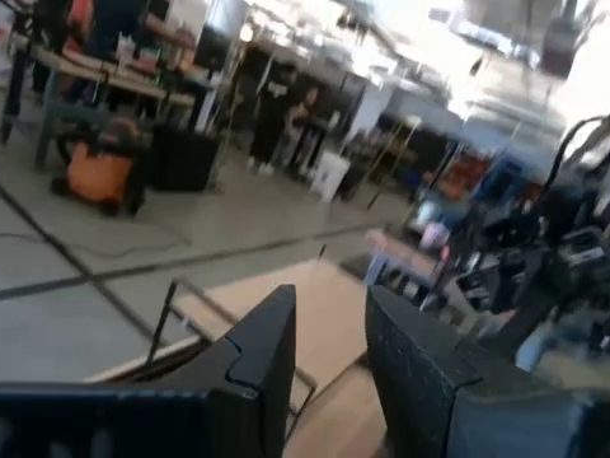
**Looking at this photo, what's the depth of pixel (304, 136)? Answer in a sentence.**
The range from the camera to pixel (304, 136) is 531.1 cm.

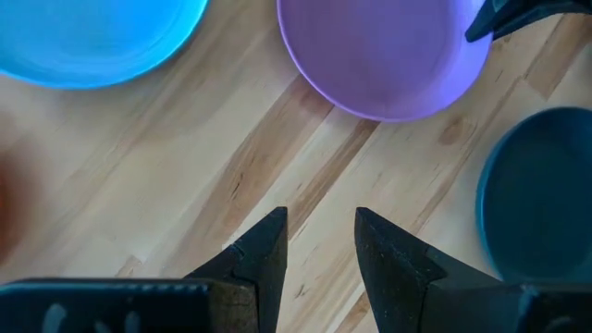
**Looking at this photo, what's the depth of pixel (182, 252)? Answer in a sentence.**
The range from the camera to pixel (182, 252) is 25.5 cm.

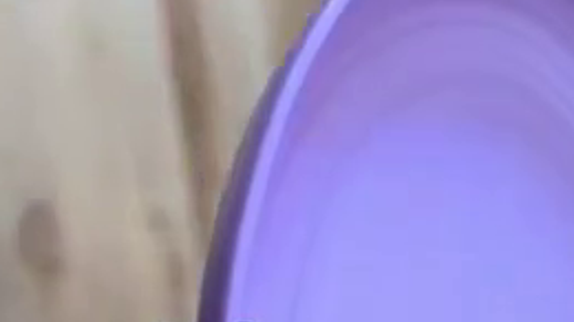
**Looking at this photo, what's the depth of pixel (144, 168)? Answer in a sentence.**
The range from the camera to pixel (144, 168) is 29.8 cm.

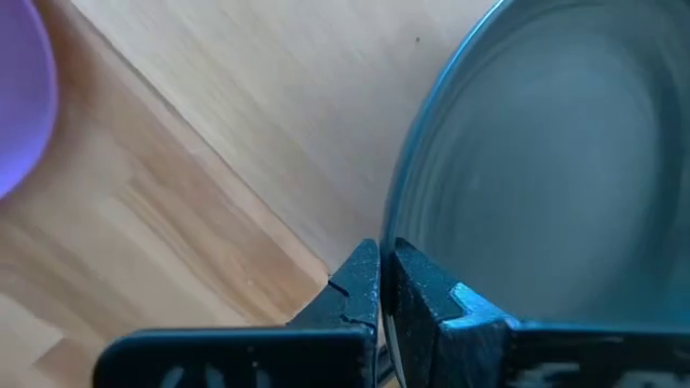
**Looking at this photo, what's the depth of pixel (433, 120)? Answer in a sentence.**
The range from the camera to pixel (433, 120) is 10.9 cm.

